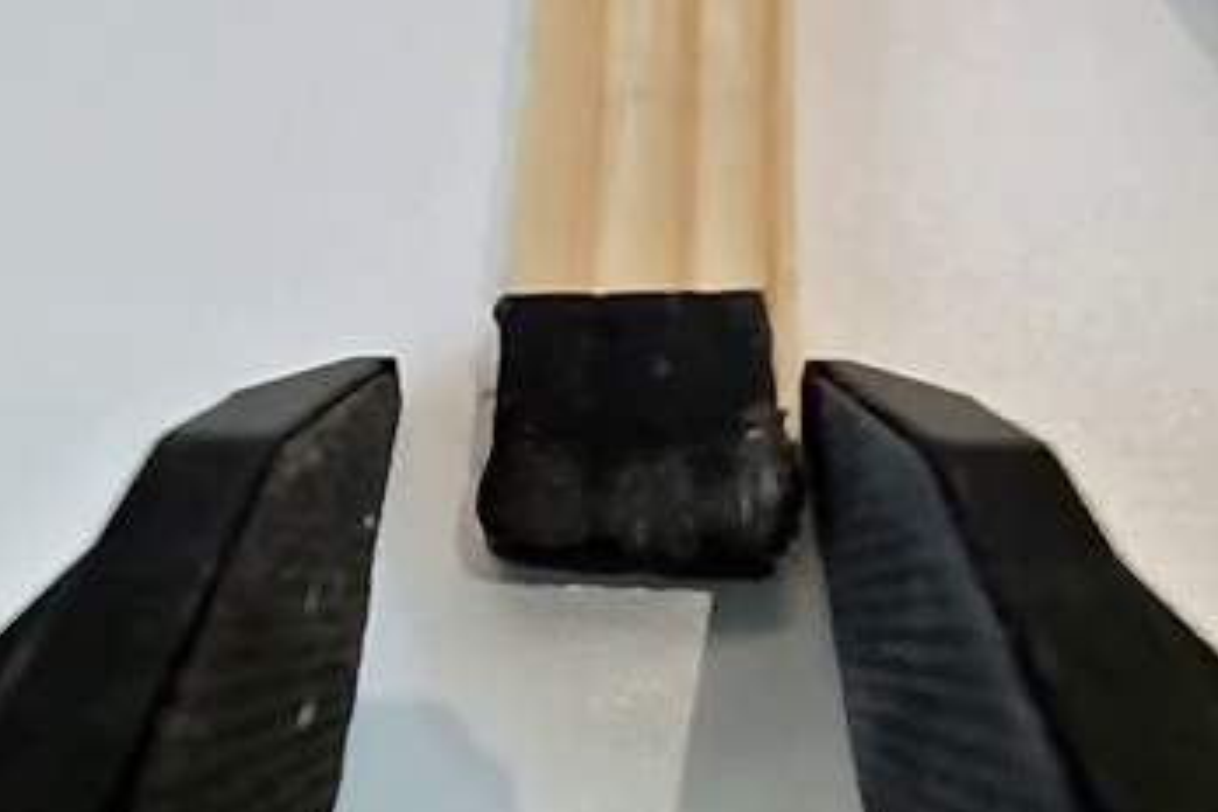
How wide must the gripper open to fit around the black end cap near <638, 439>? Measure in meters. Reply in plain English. Edge to edge, the black end cap near <638, 439> spans 0.026 meters.
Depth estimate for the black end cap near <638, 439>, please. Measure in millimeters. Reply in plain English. The black end cap near <638, 439> has a depth from the camera of 93 millimeters.
